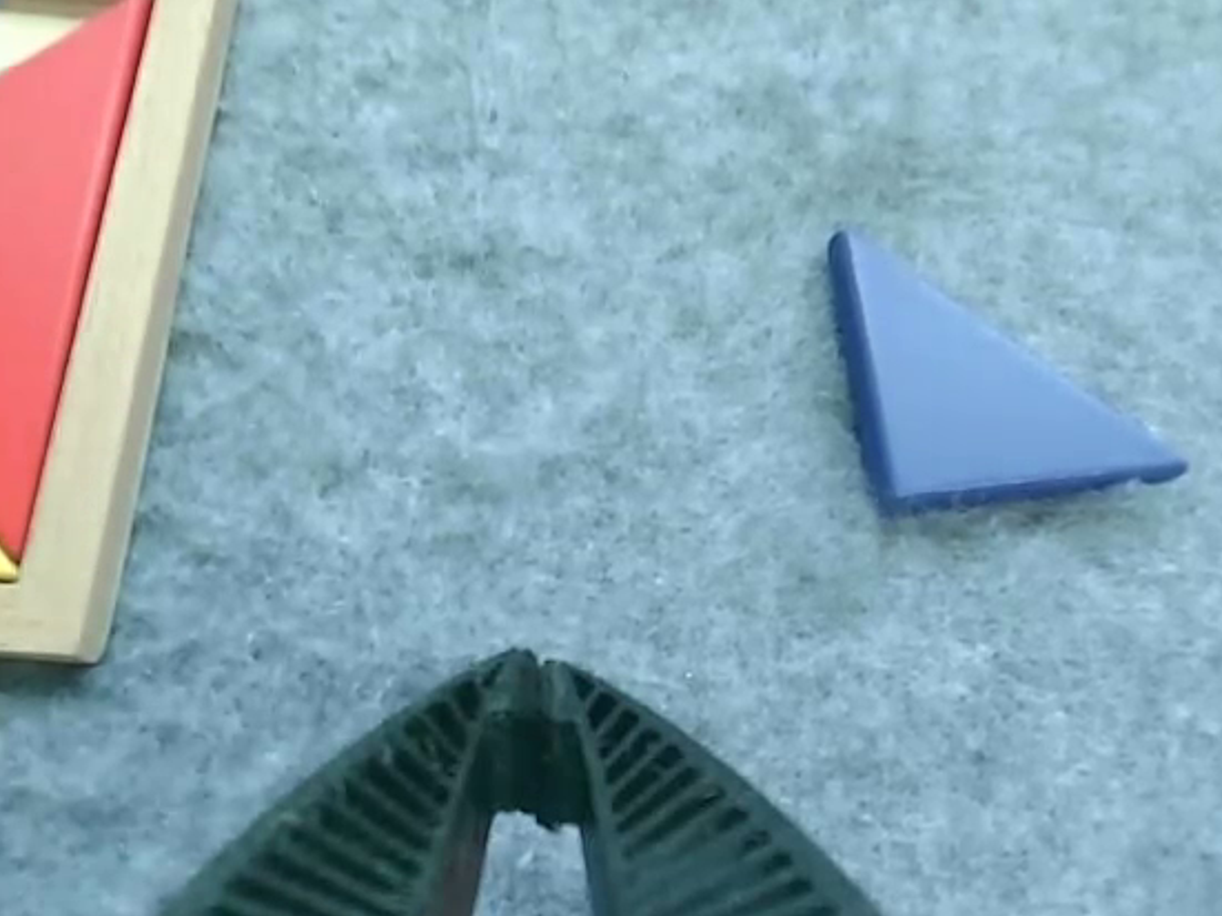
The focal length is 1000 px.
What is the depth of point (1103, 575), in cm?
15.7
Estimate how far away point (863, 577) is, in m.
0.155
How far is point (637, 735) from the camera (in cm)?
10.9
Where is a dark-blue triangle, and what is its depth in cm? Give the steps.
Pixel: (954, 393)
Edge pixels: (899, 515), (1014, 345)
Size in pixels = sqrt((1014 - 899)^2 + (515 - 345)^2) = 205 px
Real size: about 3.3 cm
Distance = focal length * real size / size in pixels = 1000 * 3.3 / 205 = 16.1 cm
